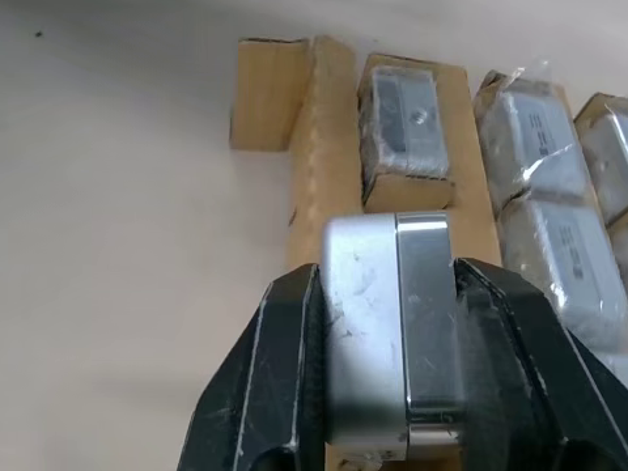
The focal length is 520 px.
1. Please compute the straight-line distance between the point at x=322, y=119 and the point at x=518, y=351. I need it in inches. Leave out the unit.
4.5
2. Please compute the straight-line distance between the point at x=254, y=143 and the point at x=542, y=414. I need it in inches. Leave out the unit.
6.1
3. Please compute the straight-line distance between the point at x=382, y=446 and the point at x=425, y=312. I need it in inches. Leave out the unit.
0.8
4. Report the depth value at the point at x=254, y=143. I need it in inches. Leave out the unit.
7.6
